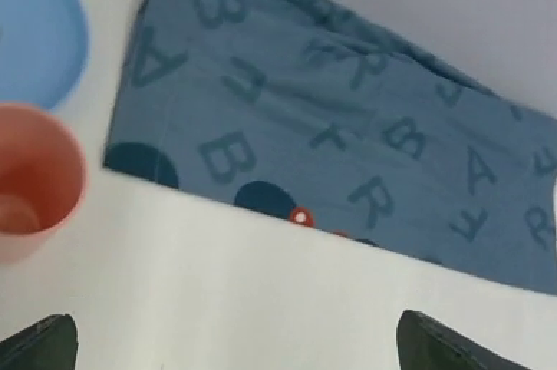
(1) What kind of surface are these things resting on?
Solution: A plain white surface
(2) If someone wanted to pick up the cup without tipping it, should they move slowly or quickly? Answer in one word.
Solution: Slowly
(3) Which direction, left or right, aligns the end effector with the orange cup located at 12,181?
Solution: To line up with the orange cup located at 12,181, the gripper must shift left.
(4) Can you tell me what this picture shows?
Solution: A blue-grey cloth printed with letters lies on a white surface, with an orange-red cup and a round blue item at the left and dark gripper tips at the bottom.
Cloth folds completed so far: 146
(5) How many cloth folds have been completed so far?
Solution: 146 folds
